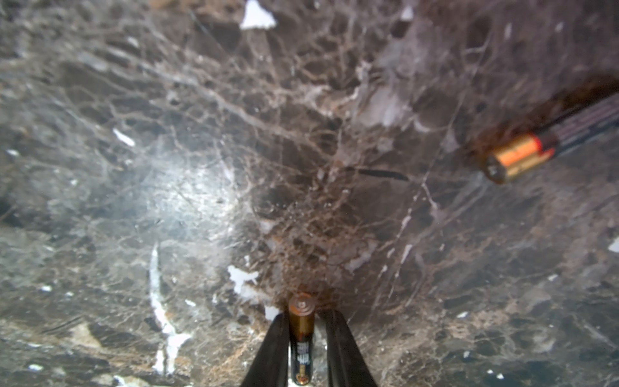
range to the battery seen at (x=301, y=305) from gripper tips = 14 millimetres
